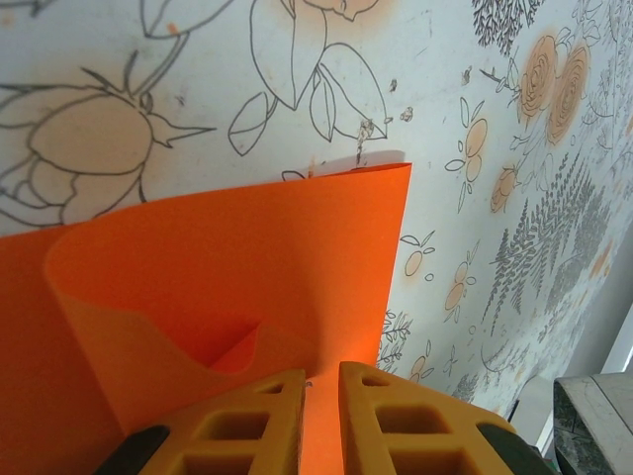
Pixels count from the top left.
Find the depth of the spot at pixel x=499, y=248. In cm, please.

16.6

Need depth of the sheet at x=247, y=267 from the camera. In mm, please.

69

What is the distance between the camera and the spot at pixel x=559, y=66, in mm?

144

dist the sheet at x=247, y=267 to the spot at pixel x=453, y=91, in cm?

7.0

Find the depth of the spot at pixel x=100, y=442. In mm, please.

60

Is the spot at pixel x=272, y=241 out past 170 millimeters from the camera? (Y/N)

N

